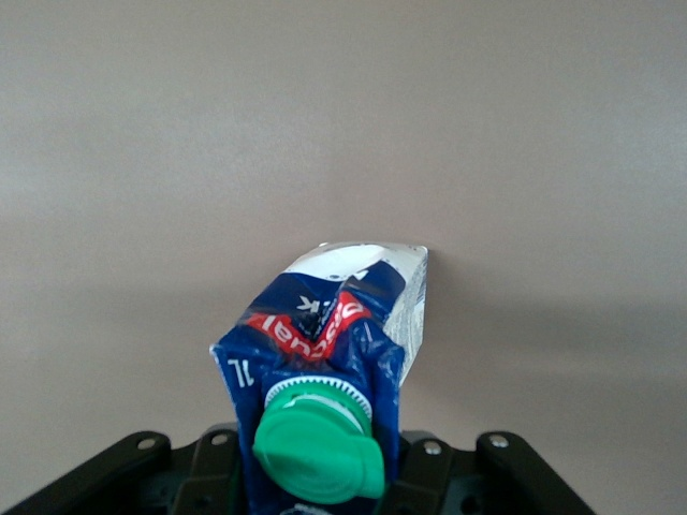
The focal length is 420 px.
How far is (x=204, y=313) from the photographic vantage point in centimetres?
33.1

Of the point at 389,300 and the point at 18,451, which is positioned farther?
the point at 18,451

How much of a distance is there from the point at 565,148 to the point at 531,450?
0.226m

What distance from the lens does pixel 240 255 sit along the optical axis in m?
0.320

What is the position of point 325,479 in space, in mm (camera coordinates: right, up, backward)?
(-5, -55, -103)

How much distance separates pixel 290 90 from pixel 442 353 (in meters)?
0.219

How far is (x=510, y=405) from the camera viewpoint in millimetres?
291

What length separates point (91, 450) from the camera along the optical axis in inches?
14.48

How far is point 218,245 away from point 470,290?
0.630 feet

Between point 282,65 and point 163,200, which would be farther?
point 163,200

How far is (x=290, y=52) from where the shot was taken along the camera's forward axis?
297 mm

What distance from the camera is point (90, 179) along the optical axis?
34.0cm

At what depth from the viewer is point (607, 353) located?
27.5 cm

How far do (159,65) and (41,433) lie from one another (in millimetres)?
343

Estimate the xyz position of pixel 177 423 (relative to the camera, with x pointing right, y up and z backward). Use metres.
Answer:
(-0.142, -0.138, -0.347)

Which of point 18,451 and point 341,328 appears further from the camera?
point 18,451

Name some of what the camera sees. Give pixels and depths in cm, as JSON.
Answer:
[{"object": "milk", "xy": [327, 343], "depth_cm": 11.6}]

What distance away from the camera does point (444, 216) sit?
287 millimetres
